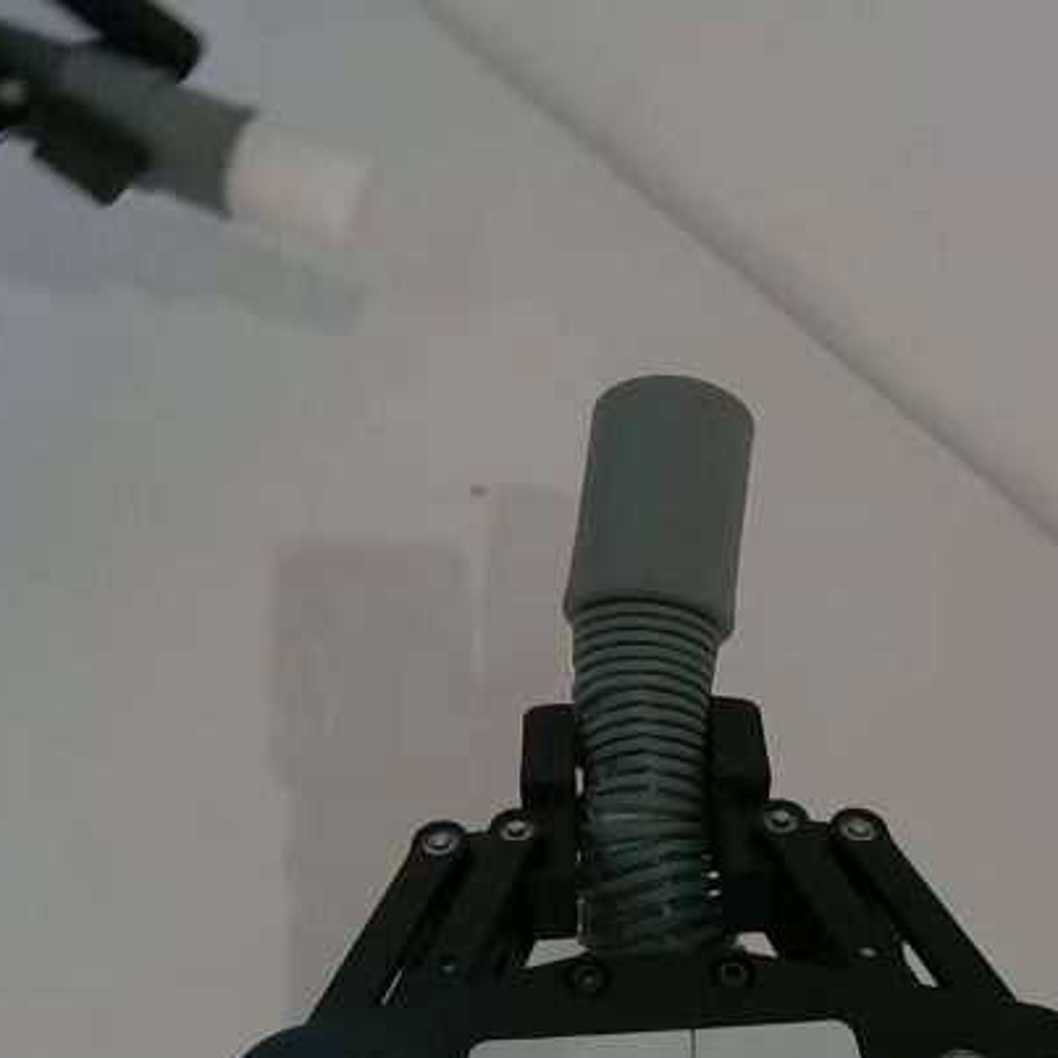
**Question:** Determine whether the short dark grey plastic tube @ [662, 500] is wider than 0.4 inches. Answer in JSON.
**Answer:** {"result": true}

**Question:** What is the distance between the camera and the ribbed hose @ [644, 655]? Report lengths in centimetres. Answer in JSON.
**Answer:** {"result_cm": 16.1}

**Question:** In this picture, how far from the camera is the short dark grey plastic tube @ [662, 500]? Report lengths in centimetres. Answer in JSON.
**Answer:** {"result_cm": 16.5}

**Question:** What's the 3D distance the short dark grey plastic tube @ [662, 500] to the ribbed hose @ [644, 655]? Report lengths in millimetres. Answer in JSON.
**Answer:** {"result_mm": 25}

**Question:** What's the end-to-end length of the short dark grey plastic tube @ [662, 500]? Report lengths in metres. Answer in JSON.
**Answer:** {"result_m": 0.037}

